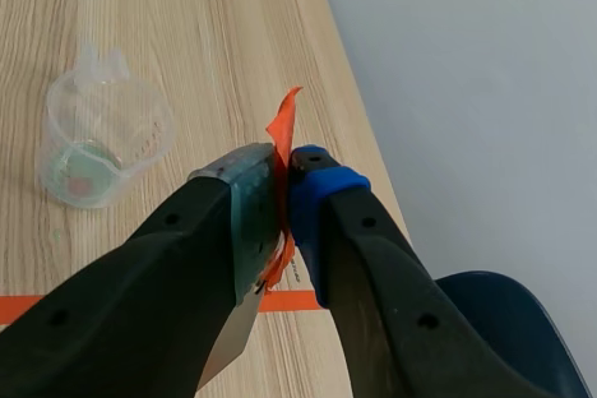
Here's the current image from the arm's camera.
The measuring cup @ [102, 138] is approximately 109mm in width.
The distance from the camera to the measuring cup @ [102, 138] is 448mm.
